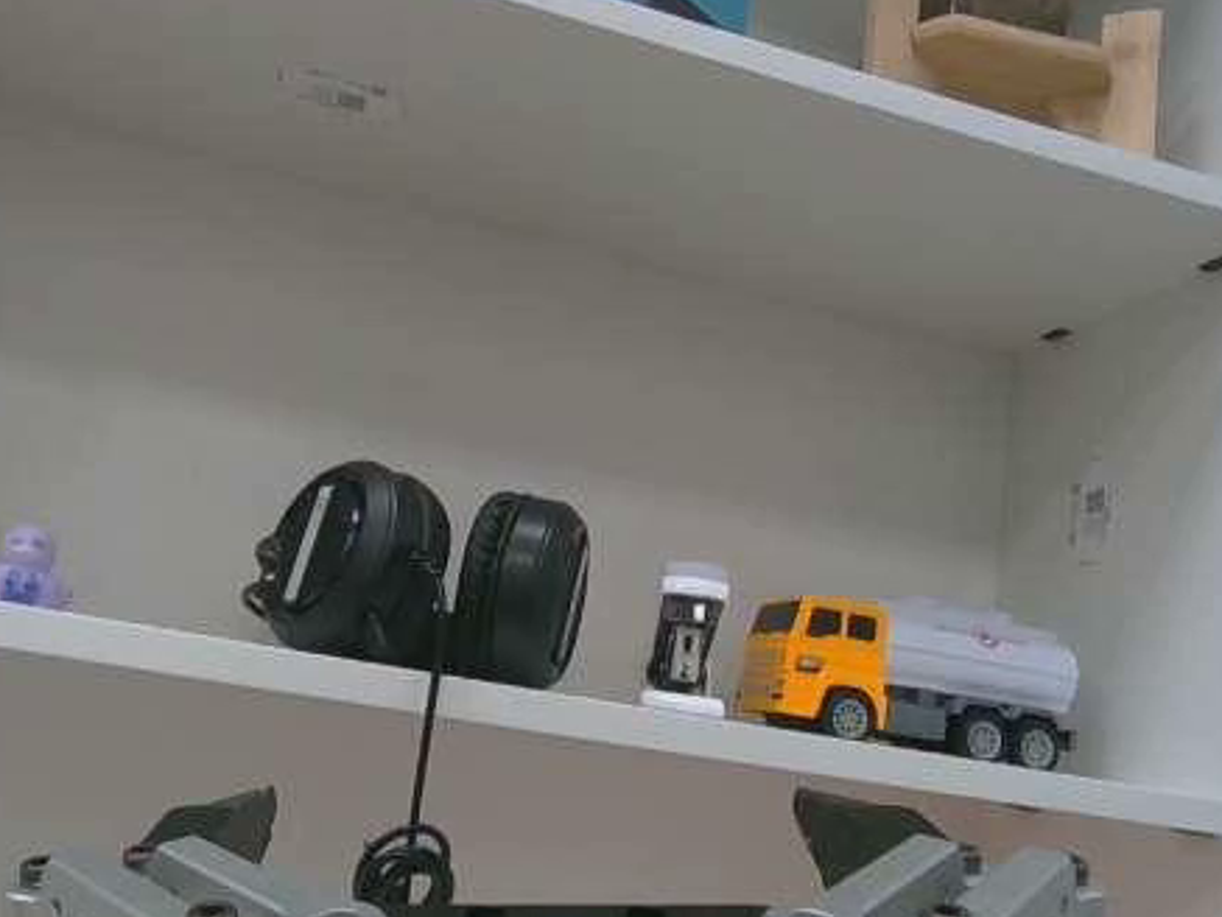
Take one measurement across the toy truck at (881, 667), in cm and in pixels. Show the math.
True size ≈ 19.9 cm
Opposite edges: (749, 647), (1072, 698)
Size in the image = √((1072 - 749)² + (698 - 647)²) = 327 px
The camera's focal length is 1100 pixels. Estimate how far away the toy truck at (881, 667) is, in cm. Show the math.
Distance = focal length · true size / size in the image = 1100 · 19.9 / 327 = 66.9 cm
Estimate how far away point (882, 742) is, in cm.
64.6
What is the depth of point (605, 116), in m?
0.612
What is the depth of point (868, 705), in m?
0.631
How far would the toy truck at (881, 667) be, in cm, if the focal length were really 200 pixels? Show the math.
Distance = focal length · true size / size in the image = 200 · 19.9 / 327 = 12.2 cm
